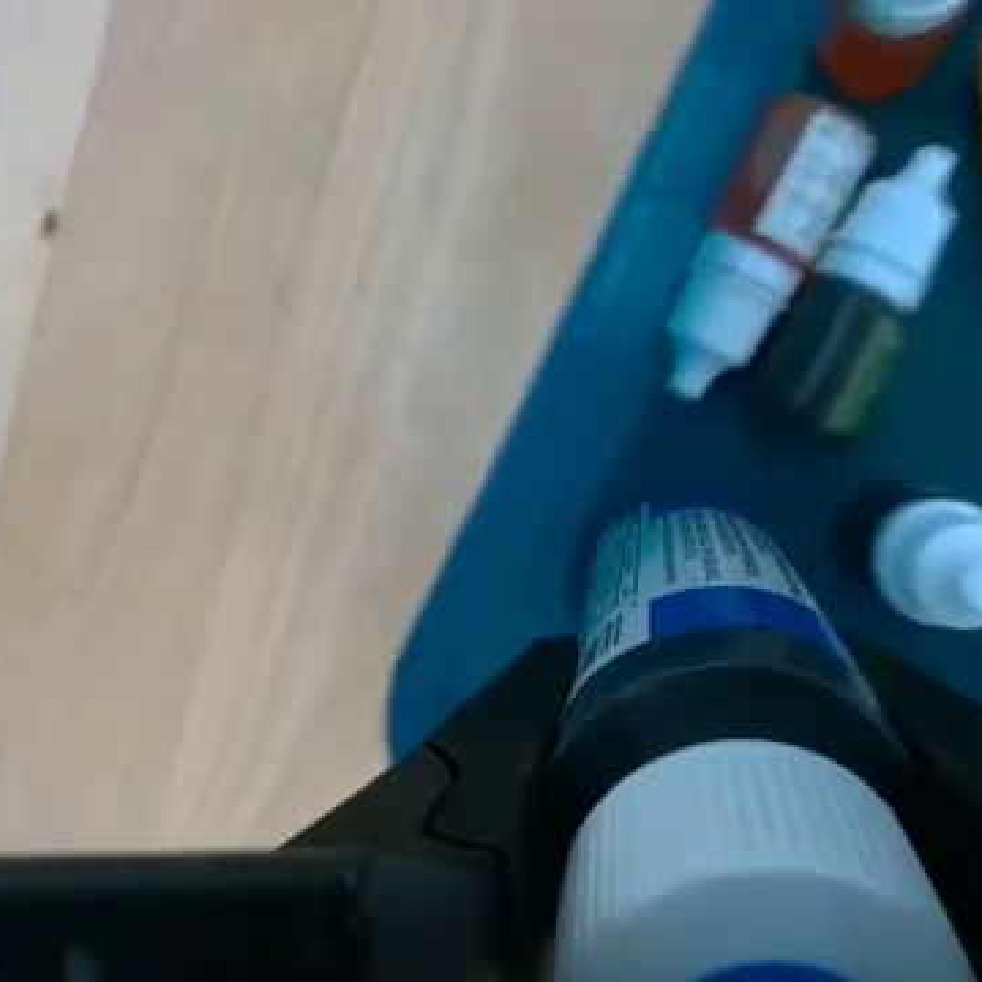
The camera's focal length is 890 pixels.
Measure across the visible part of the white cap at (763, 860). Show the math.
True size: about 2.4 cm
Opposite edges: (568, 860), (917, 860)
Size in the image = 917 - 568 = 349 px
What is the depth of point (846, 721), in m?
0.071
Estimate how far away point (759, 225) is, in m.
0.135
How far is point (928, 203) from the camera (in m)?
0.132
